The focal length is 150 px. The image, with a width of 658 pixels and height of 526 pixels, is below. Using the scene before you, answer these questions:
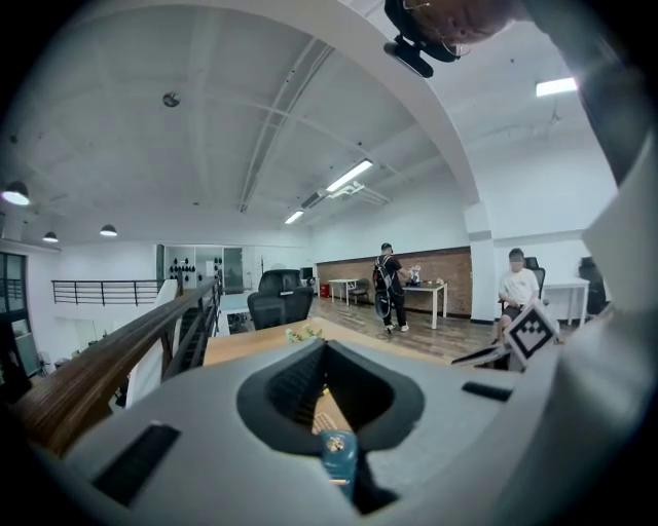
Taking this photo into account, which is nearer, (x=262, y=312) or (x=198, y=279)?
(x=262, y=312)

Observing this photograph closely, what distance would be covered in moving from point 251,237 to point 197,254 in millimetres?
2438

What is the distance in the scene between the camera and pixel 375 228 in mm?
4120

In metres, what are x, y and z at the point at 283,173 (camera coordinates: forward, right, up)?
(3.352, -1.083, 2.166)

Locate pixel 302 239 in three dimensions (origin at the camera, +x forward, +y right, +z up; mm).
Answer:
(6165, -1029, 924)

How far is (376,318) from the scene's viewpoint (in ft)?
10.331

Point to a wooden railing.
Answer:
(112, 349)

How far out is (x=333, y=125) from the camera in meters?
2.065

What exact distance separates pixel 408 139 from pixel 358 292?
3814mm

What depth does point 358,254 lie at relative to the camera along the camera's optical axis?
4.684 metres

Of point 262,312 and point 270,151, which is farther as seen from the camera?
point 270,151

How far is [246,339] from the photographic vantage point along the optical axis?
789 millimetres

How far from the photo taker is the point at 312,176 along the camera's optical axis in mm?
3569

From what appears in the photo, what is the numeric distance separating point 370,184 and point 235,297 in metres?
3.895

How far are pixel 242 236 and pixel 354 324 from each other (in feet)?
15.458

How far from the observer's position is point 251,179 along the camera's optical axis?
344.4 cm

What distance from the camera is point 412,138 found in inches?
80.99

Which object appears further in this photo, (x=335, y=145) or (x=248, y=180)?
(x=248, y=180)
